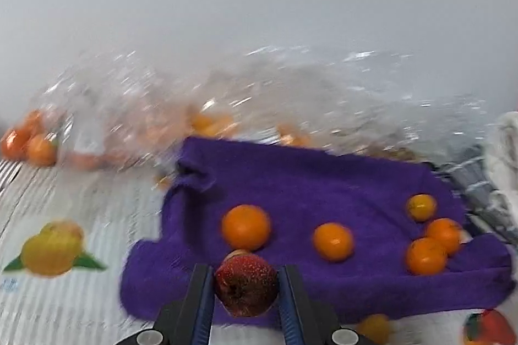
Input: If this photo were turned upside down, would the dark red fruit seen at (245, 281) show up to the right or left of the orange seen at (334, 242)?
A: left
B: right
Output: B
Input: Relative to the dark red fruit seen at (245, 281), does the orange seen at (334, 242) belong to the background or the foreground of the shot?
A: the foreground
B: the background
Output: B
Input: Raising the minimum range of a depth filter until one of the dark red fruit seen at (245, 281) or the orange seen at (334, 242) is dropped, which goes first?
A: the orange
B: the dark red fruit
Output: B
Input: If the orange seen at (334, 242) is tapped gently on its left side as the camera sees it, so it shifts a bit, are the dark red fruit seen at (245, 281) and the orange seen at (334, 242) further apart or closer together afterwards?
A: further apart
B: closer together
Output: A
